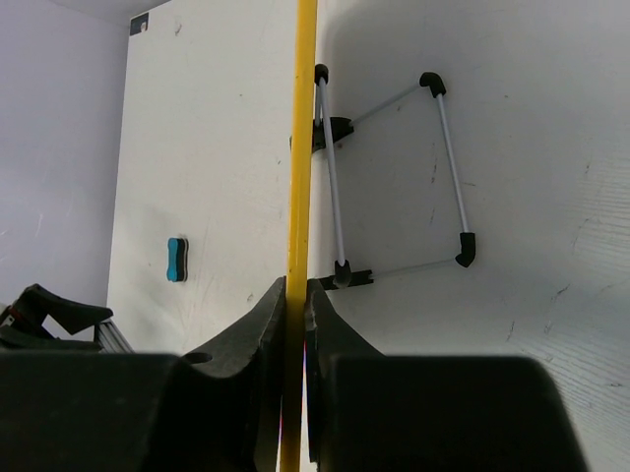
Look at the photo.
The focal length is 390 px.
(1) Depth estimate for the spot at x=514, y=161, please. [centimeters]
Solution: 27.1
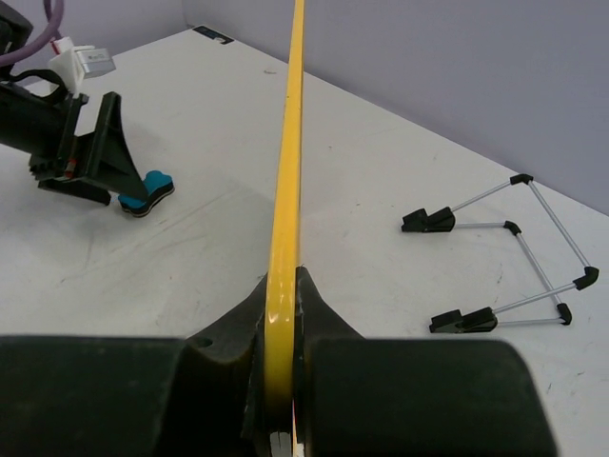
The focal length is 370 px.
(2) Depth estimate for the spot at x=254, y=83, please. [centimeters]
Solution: 72.4
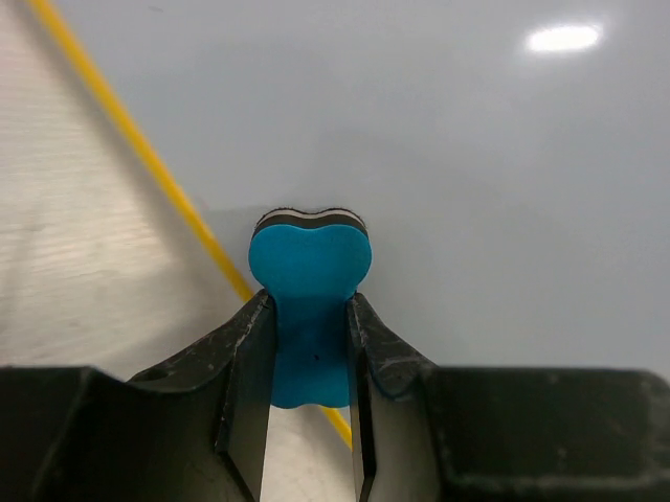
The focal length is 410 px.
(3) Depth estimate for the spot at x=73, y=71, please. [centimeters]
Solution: 15.1
